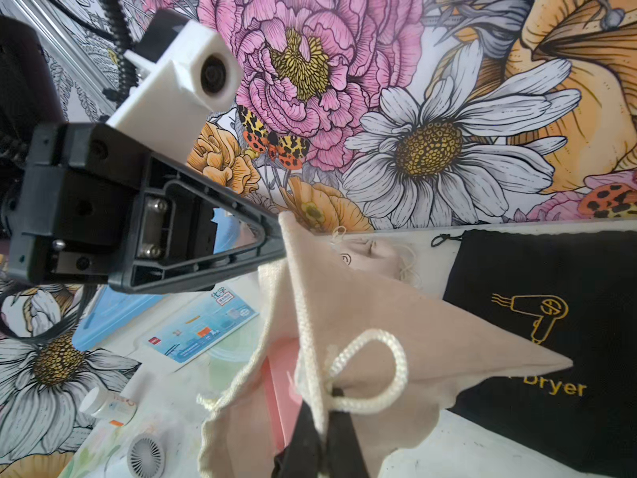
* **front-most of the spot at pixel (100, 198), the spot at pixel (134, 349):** spot at pixel (100, 198)
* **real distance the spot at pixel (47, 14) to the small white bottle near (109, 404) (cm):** 69.8
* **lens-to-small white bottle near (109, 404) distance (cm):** 47.9
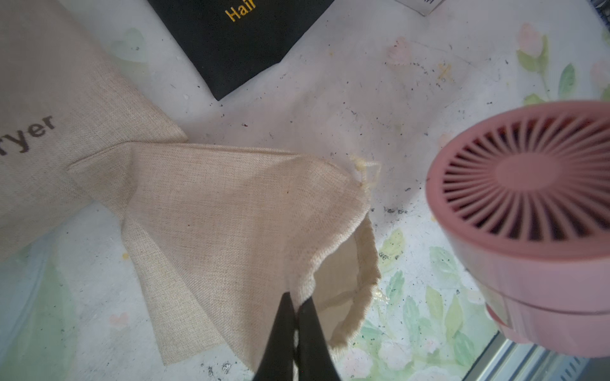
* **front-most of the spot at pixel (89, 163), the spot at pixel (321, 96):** spot at pixel (89, 163)
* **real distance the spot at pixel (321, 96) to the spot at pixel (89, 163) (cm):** 22.0
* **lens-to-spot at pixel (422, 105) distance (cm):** 26.9
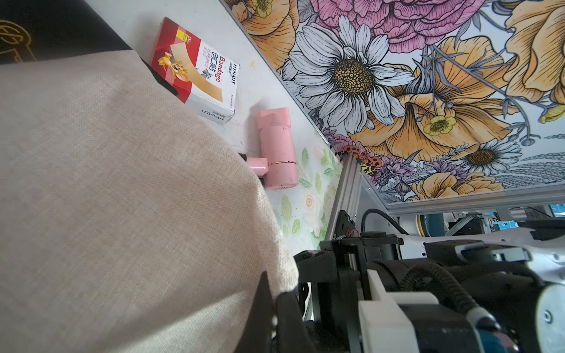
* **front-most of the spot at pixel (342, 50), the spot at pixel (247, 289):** spot at pixel (247, 289)
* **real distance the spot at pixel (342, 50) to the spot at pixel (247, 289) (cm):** 54.8
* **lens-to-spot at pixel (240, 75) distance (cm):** 43.8
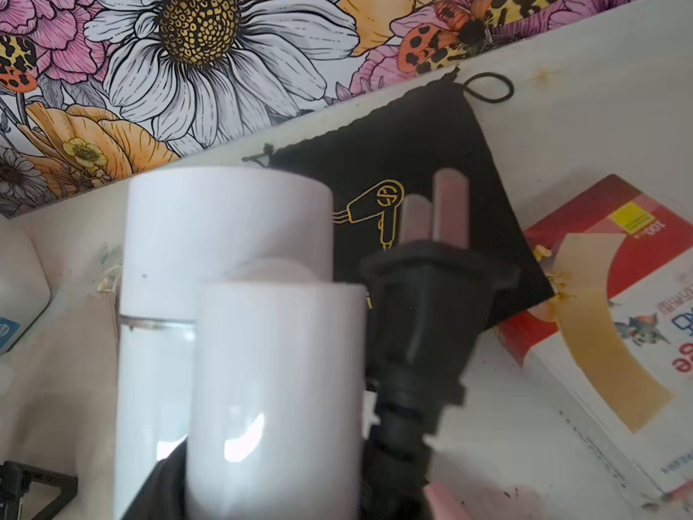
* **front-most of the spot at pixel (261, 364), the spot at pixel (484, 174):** spot at pixel (261, 364)
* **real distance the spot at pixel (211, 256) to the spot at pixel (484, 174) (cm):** 26.1
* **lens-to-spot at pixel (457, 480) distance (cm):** 27.0
